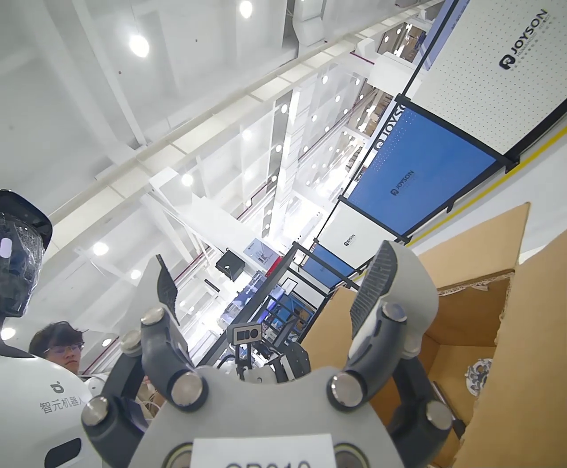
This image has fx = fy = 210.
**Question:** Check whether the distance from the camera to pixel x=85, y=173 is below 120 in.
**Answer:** No.

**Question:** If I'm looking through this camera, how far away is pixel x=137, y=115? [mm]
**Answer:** From the lens, pixel x=137, y=115 is about 4166 mm away.

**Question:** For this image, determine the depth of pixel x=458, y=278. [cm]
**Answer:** Pixel x=458, y=278 is at a depth of 32.5 cm.

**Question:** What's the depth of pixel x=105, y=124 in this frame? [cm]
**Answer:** From the lens, pixel x=105, y=124 is about 375.9 cm away.

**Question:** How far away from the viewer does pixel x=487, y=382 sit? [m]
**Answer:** Pixel x=487, y=382 is at a depth of 0.186 m.

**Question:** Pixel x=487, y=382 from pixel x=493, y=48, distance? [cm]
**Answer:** Measured point to point, pixel x=487, y=382 and pixel x=493, y=48 are 231.7 cm apart.

